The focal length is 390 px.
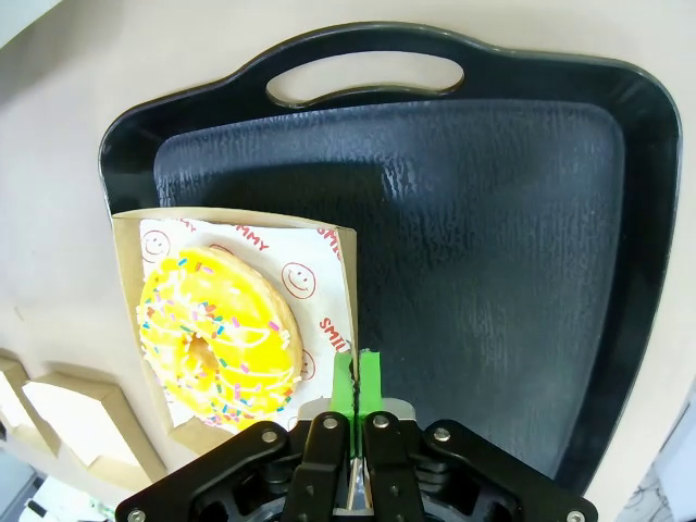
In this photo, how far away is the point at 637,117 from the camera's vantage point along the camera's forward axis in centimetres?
13.6

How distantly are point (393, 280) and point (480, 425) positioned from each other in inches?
4.63

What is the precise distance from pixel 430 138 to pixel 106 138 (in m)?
0.162

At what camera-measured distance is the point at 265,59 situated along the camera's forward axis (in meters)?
0.137

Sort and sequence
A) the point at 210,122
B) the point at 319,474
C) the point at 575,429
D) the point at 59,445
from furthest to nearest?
the point at 59,445 → the point at 575,429 → the point at 210,122 → the point at 319,474

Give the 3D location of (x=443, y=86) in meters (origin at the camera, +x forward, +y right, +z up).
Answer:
(0.157, 0.039, 0.080)

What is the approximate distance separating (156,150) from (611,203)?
23.9 centimetres

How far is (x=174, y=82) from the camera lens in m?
0.179

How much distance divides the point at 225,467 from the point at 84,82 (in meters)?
0.234

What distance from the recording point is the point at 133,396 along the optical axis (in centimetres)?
29.3

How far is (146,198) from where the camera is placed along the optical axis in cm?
19.9

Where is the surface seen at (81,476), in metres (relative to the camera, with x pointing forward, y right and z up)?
(0.419, -0.396, -0.301)

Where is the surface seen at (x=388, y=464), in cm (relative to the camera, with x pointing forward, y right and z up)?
(8.2, 0.8, -4.4)

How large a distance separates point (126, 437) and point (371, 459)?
0.313m

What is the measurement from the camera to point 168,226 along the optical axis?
0.152 m

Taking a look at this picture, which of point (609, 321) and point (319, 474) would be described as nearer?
point (319, 474)

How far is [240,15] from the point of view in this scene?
0.160m

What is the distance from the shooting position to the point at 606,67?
12.2 cm

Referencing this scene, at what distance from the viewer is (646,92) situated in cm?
12.2

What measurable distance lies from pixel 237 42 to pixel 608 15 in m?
0.180

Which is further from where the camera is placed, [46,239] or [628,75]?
[46,239]

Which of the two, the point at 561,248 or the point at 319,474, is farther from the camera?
the point at 561,248

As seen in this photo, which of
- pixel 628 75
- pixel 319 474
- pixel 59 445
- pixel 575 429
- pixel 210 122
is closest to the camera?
pixel 319 474
